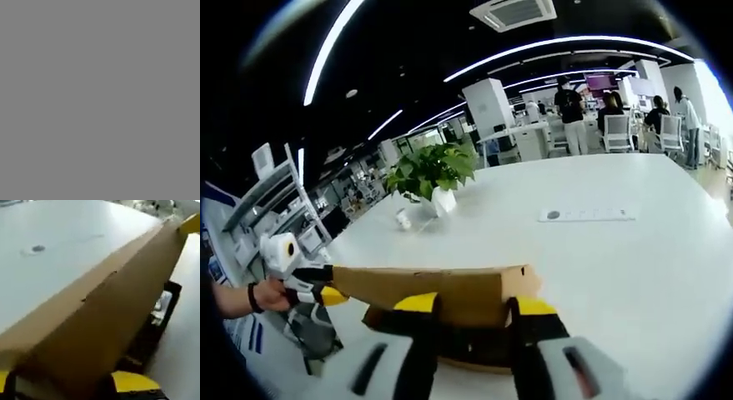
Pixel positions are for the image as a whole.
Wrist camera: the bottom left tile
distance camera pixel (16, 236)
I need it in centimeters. 63.5 cm
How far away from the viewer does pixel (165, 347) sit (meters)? 0.350 m
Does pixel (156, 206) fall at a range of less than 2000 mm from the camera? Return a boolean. false
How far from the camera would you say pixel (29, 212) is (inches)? 34.1 in
